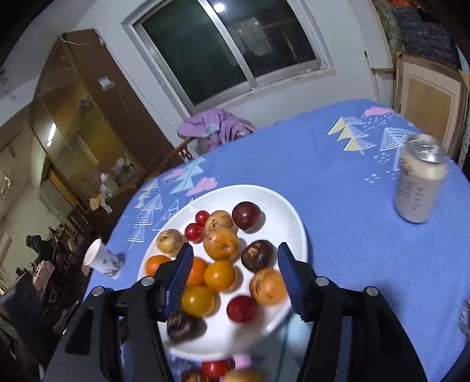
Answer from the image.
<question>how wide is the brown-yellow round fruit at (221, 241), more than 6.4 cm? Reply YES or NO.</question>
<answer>NO</answer>
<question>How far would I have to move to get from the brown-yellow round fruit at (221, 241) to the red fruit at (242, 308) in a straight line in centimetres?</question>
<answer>approximately 8.5 cm</answer>
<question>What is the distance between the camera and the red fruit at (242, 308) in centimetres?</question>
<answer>approximately 15.0 cm</answer>
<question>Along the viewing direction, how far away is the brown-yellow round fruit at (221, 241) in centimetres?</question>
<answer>approximately 21.3 cm</answer>
